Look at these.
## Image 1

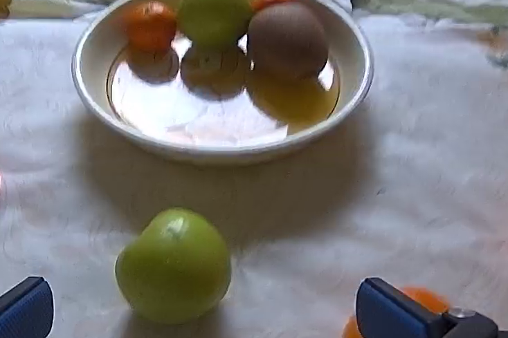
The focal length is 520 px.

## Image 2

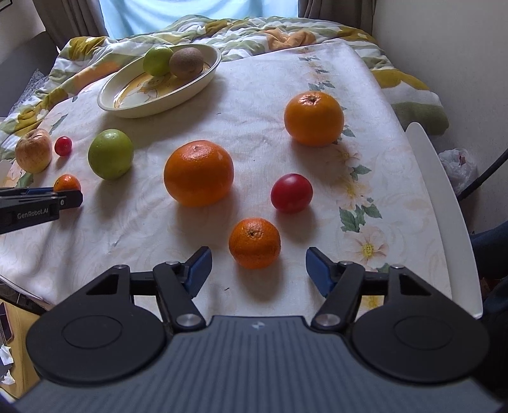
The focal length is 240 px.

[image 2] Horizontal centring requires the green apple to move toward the right.
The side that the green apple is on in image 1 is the left.
